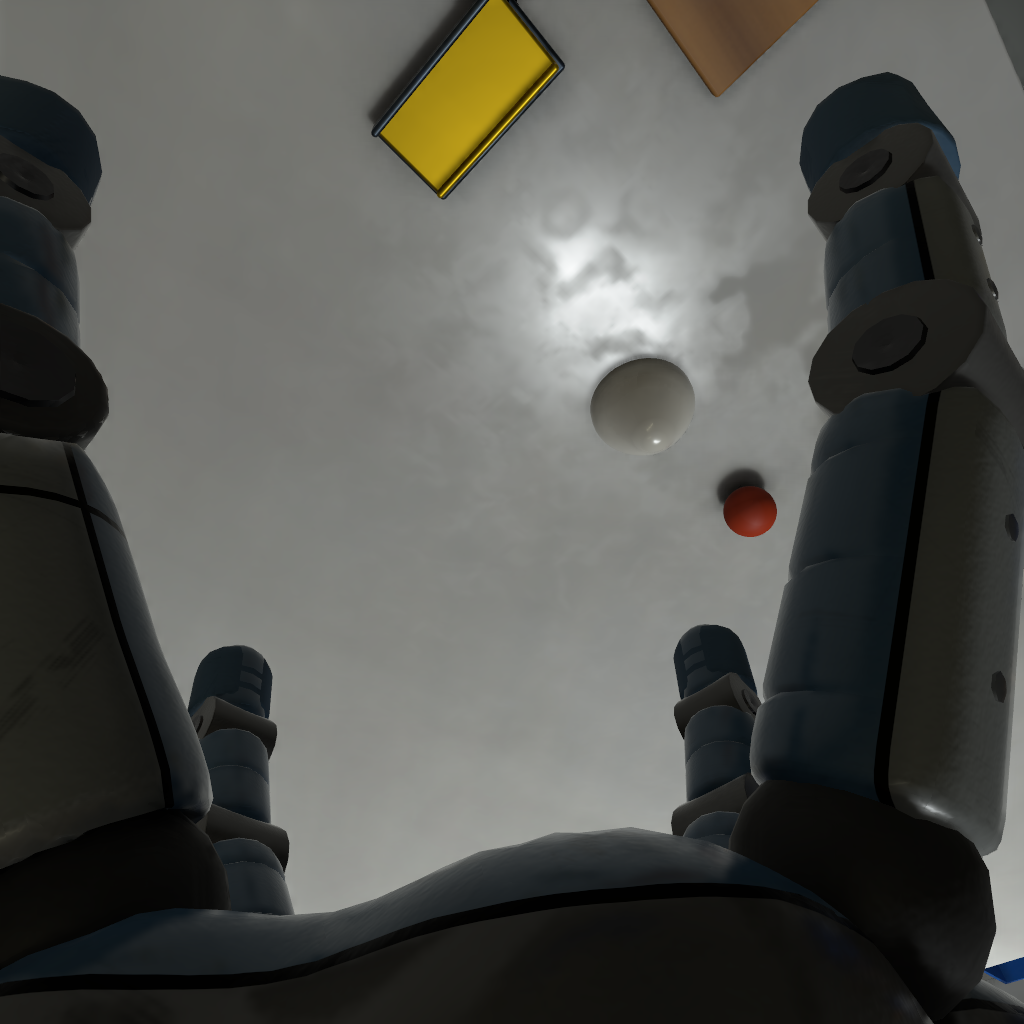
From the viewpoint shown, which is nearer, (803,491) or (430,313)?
(430,313)

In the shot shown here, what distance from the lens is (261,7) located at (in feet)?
1.10

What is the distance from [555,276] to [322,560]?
11.17 inches

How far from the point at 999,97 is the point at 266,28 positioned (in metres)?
0.38

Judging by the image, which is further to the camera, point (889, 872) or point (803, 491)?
point (803, 491)

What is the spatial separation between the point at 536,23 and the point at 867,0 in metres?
0.16

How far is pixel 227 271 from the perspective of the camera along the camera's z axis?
412 millimetres

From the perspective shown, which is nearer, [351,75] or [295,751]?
[351,75]

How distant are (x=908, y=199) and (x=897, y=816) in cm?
5.9

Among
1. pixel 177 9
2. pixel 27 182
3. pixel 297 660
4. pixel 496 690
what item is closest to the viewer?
pixel 27 182

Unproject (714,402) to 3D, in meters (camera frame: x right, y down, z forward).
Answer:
(0.138, -0.075, 0.490)

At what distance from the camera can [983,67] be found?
1.210 ft

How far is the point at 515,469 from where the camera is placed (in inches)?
20.32

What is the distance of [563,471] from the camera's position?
1.706ft

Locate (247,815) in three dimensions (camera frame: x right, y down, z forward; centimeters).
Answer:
(-4.3, 5.0, 11.7)

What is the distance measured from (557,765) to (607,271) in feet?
1.79

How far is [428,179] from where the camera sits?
375 millimetres

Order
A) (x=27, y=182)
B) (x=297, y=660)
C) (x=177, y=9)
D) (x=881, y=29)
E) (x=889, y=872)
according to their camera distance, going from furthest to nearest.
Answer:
(x=297, y=660)
(x=881, y=29)
(x=177, y=9)
(x=27, y=182)
(x=889, y=872)

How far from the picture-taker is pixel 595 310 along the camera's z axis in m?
0.44

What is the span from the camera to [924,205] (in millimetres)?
70

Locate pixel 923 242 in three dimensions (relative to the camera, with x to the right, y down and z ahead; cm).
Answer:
(3.8, -2.5, 6.7)

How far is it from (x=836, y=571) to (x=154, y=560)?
582mm

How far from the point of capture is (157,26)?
13.25 inches
